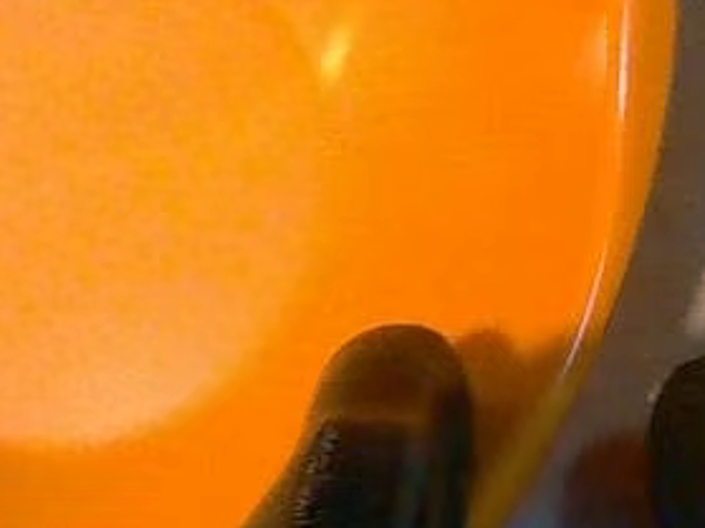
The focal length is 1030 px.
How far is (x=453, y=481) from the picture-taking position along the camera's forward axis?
81mm

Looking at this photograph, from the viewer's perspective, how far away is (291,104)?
14.3cm

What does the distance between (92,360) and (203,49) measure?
0.05m

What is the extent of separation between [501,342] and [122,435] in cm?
5.8

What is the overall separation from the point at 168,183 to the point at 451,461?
7.7cm

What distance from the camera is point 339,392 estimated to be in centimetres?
8.3

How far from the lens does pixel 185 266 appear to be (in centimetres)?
14.2

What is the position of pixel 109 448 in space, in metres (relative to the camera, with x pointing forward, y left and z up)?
(0.140, 0.032, -0.025)

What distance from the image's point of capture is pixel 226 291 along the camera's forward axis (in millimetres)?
138

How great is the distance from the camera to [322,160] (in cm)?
13.8

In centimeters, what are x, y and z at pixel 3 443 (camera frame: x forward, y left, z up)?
(14.6, 4.7, -2.5)

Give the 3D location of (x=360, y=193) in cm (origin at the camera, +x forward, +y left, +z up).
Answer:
(13.3, -0.1, 0.9)

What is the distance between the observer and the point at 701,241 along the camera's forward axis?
11.3cm

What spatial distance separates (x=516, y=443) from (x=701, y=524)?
0.065 ft

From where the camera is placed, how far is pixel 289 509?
7.0 cm

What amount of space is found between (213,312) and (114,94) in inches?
1.43

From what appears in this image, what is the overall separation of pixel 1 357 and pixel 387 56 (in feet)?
0.22

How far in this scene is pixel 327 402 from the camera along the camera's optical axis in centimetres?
8.3
